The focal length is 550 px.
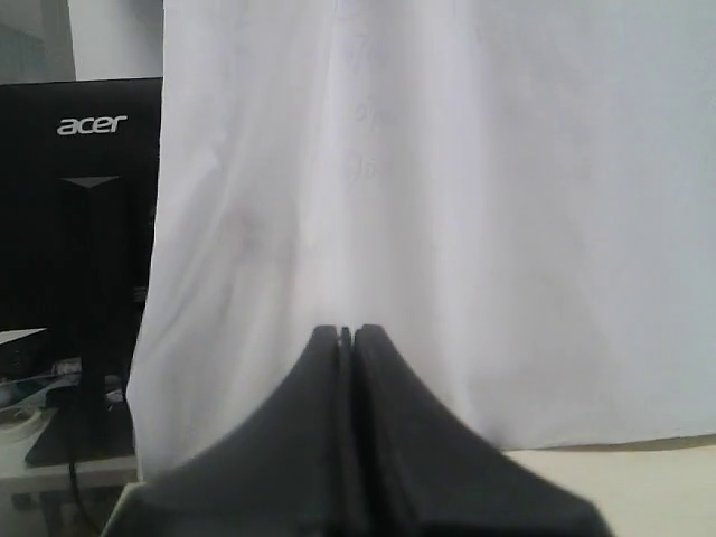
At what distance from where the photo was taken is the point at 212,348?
753mm

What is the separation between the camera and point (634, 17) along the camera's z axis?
2.327ft

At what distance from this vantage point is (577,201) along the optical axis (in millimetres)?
732

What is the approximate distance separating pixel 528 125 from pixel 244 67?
1.216 ft

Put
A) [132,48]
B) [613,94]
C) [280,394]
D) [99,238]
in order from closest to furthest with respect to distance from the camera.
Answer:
[280,394] → [613,94] → [99,238] → [132,48]

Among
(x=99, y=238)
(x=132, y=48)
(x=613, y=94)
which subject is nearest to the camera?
(x=613, y=94)

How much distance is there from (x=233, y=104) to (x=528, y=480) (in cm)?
68.6

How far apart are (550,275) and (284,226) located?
1.194ft

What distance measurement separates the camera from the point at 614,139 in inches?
28.43

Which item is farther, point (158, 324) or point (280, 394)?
point (158, 324)

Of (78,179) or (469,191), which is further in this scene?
(78,179)

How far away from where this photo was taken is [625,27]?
710mm

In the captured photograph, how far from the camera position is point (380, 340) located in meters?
0.11

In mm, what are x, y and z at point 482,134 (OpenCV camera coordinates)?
(166, -142, 722)

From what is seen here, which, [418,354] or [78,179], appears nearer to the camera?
[418,354]

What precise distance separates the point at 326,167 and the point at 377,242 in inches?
4.73

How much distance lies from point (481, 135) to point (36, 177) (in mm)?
690

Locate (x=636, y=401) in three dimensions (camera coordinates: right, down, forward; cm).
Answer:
(39.2, 22.0, 77.8)

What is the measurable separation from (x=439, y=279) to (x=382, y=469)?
67.9 cm

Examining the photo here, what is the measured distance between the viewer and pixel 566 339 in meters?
0.76

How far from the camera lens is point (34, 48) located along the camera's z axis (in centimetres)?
180.1

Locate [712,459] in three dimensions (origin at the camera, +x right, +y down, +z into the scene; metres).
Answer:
(0.484, 0.293, 0.754)

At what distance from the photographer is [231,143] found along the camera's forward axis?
705mm
